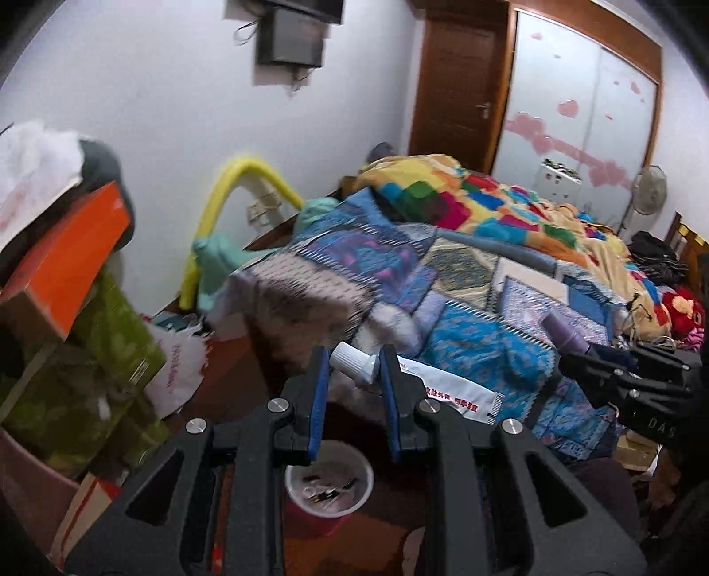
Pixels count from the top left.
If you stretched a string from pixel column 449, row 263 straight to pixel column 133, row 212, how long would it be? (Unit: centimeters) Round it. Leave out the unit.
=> 83
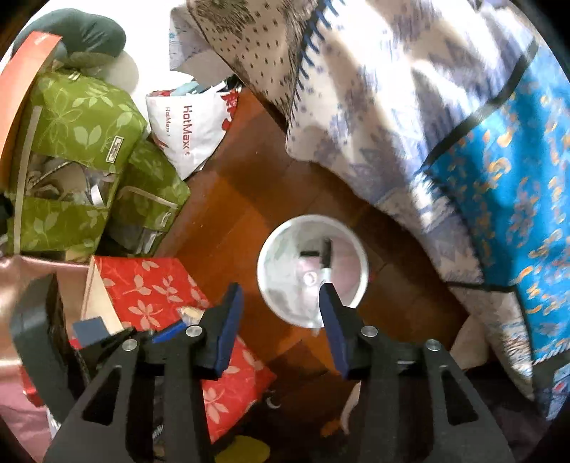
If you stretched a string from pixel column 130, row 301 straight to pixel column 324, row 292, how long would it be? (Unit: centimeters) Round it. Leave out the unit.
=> 46
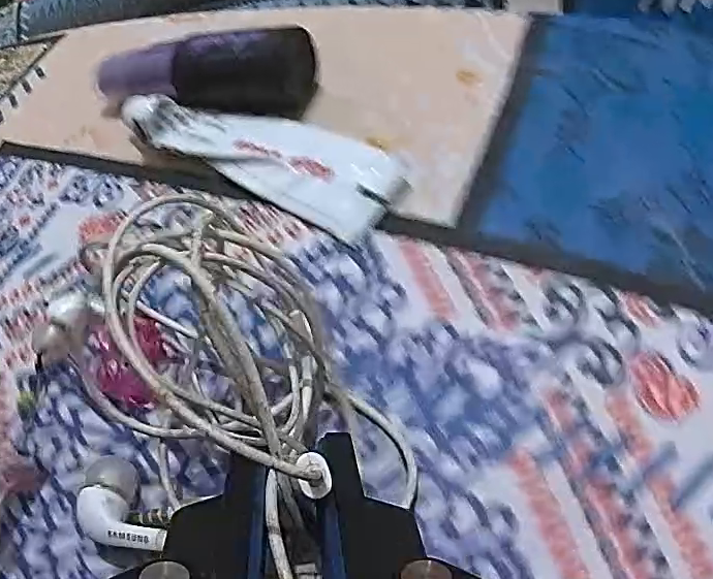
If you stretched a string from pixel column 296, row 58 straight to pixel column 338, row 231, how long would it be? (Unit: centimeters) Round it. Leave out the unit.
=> 6
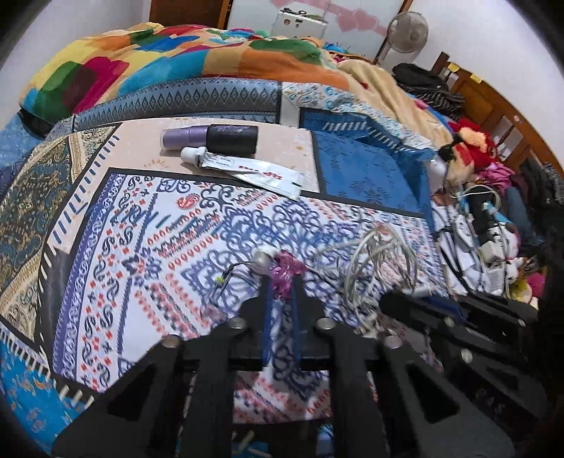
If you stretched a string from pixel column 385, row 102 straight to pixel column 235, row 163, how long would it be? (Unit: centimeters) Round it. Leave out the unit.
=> 39
